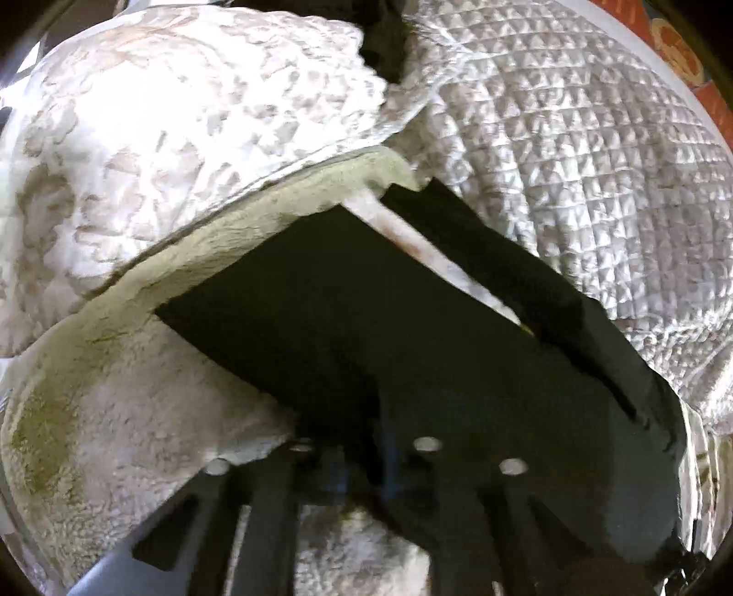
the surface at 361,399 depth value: 12.0 cm
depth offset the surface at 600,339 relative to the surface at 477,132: -8.7 cm
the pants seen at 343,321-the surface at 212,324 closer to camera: the surface at 212,324
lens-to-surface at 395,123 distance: 29.9 cm
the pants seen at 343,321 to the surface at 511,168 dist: 32.6 cm
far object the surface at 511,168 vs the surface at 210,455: the surface at 511,168
